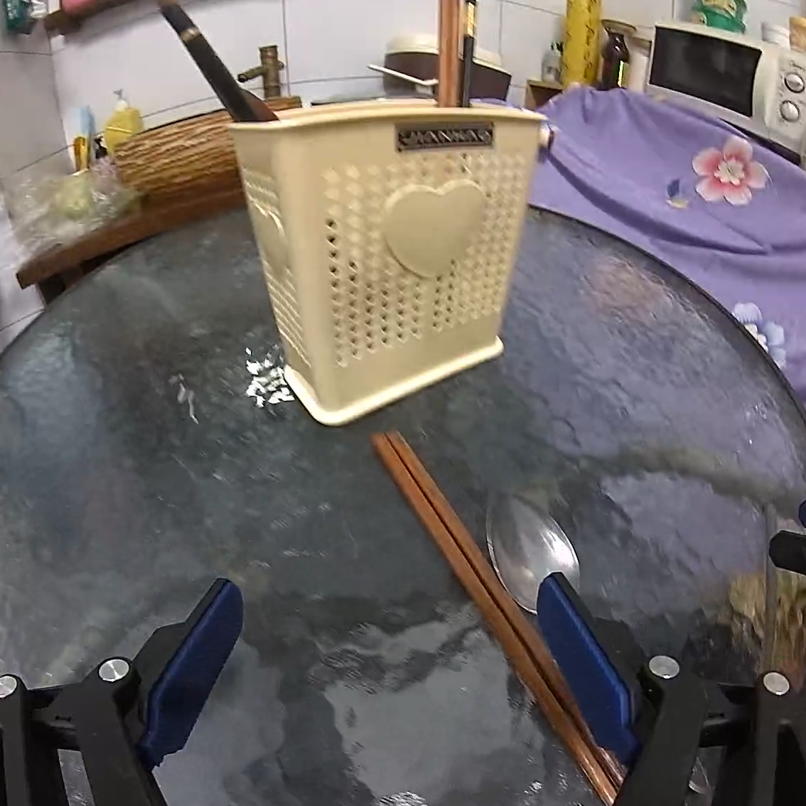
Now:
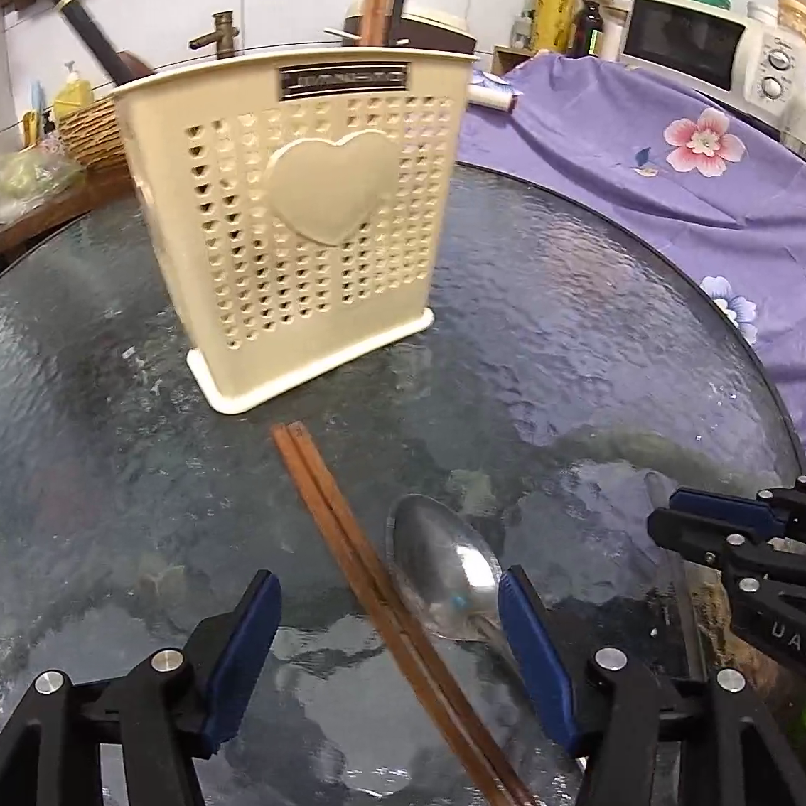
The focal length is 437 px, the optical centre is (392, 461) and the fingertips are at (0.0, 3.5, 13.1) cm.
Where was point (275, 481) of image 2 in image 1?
[379, 484]
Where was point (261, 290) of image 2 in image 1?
[368, 314]
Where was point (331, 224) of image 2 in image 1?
[429, 260]
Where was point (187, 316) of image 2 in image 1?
[303, 335]
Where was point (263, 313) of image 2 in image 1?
[367, 335]
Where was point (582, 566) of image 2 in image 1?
[643, 574]
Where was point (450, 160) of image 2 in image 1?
[523, 207]
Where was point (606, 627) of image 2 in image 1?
[672, 632]
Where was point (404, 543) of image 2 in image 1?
[501, 536]
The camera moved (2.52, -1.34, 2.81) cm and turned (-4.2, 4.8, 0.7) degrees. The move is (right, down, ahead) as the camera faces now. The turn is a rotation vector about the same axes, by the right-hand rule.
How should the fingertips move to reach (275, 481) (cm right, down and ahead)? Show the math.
Match in image 1: (379, 484)
Lens distortion: small
Corrected for the turn = (379, 484) rotated by (4.2, -4.8, -0.7) degrees = (342, 452)
Parallax in x = 342 − 275 = 67 px
Pixels from centre = 342 − 392 = -50 px
Depth = (focal length × move right − pixels from centre × move ahead) ÷ parallax = (437 × 2.52 − (-50) × 2.81) ÷ 67 = (1101.24 − (-140.5)) ÷ 67 = 1241.74 ÷ 67 = 18.5 cm
Right of the camera ≈ -5.1 cm
Down from the camera ≈ 0.9 cm
Offset = (right, down, depth) − fingertips = (-5.1, 0.9, 18.5) − (0.0, 3.5, 13.1) = (-5.1, -2.6, 5.4) cm
Between the fingers? no
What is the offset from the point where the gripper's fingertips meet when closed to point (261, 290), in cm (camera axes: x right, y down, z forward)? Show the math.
Match in image 1: (368, 314)
Lens distortion: too large to triangulate
Depth by eye ≈ 16.4 cm
Right of the camera ≈ -5.3 cm
Down from the camera ≈ -7.0 cm
Offset = (right, down, depth) − fingertips = (-5.3, -7.0, 16.4) − (0.0, 3.5, 13.1) = (-5.3, -10.5, 3.3) cm
Between the fingers? no
